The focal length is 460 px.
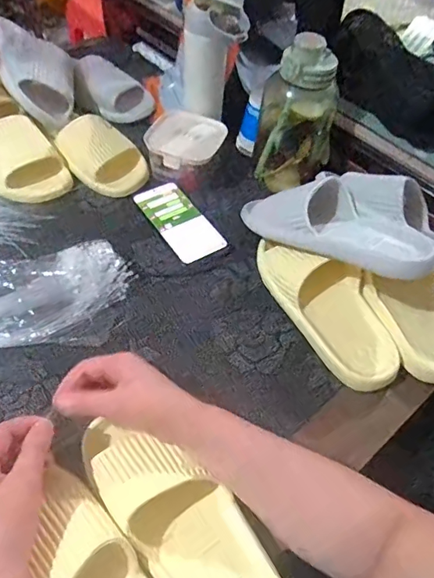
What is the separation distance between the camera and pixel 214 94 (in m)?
0.71

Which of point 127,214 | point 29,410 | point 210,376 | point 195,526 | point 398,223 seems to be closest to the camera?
point 195,526

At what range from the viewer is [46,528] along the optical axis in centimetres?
35.9

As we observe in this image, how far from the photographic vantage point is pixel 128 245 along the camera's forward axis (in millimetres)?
625

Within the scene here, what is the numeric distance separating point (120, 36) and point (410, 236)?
79.3 centimetres

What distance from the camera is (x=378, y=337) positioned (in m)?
0.54

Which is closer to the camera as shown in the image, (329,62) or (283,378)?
(283,378)

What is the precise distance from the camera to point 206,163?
70.7 cm

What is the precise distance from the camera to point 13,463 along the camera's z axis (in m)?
0.37

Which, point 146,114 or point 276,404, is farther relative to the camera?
point 146,114

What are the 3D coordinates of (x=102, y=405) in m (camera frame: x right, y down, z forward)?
(-0.101, 0.102, 0.400)

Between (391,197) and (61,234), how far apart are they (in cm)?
44.3

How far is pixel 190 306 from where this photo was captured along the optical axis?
1.889 ft

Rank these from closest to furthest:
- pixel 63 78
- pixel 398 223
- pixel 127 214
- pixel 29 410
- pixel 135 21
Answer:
pixel 29 410
pixel 398 223
pixel 127 214
pixel 63 78
pixel 135 21

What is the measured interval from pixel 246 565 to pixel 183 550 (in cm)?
5.6

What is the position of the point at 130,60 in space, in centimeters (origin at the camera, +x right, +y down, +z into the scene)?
(-19.1, -50.5, 101.0)

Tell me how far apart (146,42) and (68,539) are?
0.95 meters

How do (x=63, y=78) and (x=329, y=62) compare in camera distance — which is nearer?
(x=329, y=62)

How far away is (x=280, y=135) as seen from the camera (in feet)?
2.15

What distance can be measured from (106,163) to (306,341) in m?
0.40

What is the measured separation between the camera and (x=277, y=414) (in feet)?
1.65

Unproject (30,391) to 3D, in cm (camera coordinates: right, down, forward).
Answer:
(-20.1, 11.1, 49.2)

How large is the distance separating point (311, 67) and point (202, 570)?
58.4 centimetres
